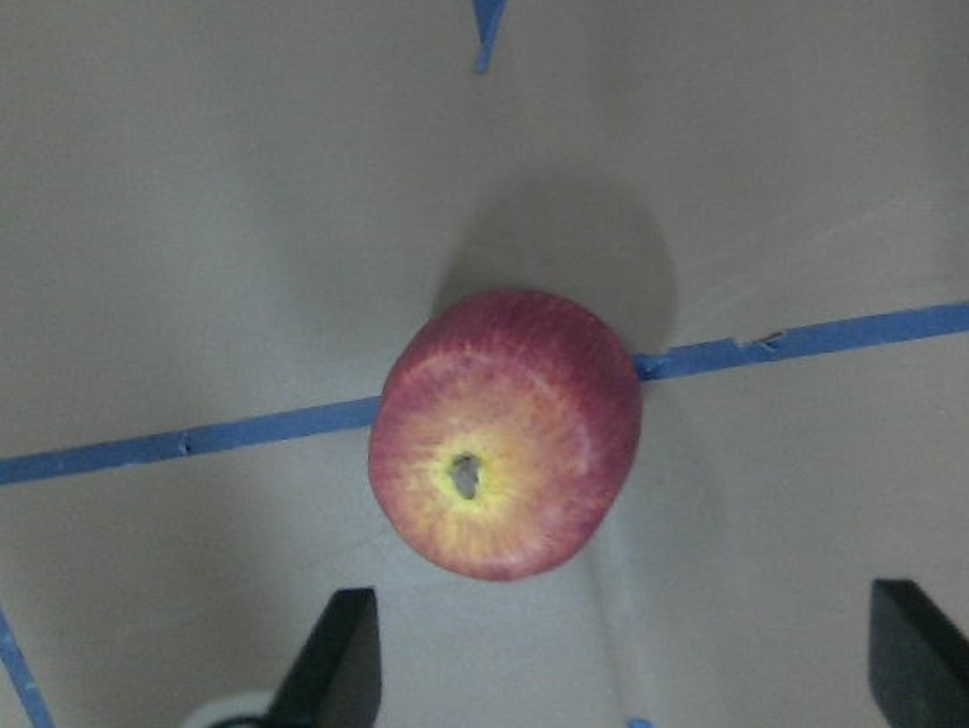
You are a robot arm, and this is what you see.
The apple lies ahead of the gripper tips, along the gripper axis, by four centimetres.
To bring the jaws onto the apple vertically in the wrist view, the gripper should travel three centimetres up.
